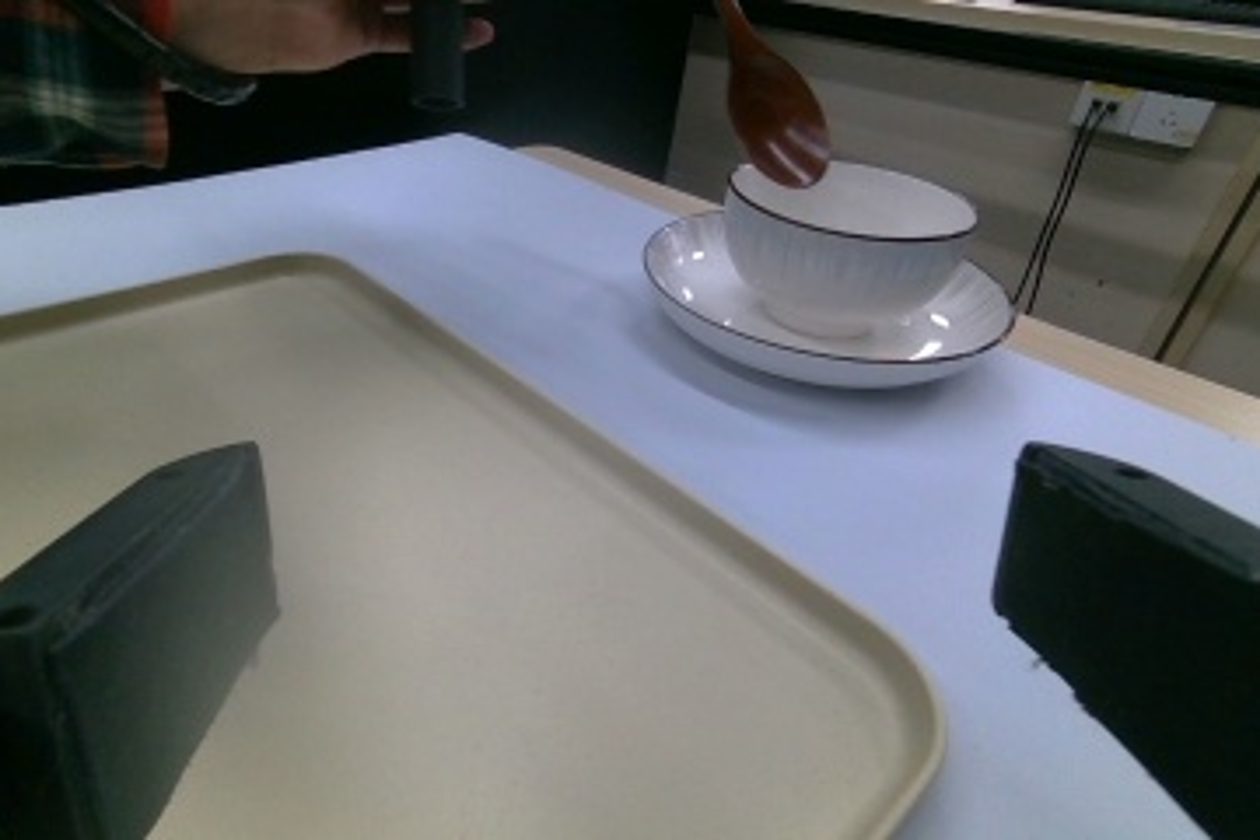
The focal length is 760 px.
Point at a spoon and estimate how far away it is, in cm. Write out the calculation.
Pixel: (775, 113)
Endpoints: (730, 104), (803, 79)
Size in pixels = sqrt((803 - 730)**2 + (104 - 79)**2) = 77 px
Real size ~ 3.3 cm
Distance = focal length * real size / size in pixels = 760 * 3.3 / 77 = 32.6 cm
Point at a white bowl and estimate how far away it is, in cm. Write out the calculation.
Pixel: (848, 246)
Endpoints: (729, 248), (964, 248)
Size in pixels = 964 - 729 = 235 px
Real size ~ 9.9 cm
Distance = focal length * real size / size in pixels = 760 * 9.9 / 235 = 32.0 cm
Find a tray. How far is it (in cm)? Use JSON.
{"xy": [554, 666], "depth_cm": 21.3}
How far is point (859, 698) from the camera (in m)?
0.208
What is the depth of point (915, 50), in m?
1.191
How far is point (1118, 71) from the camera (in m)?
0.994
